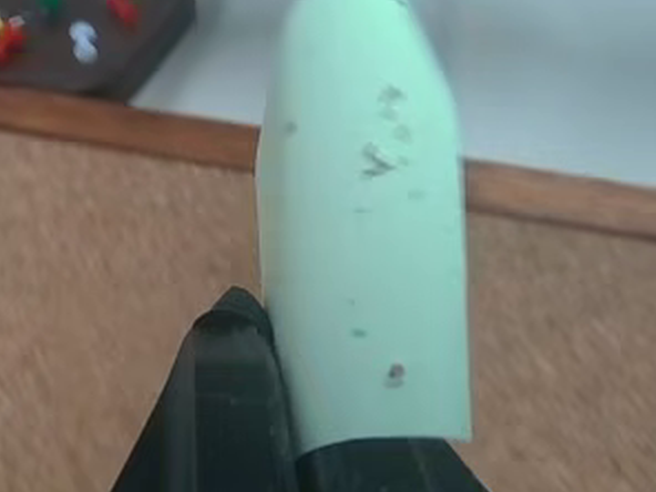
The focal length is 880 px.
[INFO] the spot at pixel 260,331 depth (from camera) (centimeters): 7.8
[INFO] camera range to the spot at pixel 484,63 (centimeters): 29.6
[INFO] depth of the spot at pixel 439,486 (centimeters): 6.7
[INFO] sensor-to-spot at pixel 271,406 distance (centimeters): 7.0
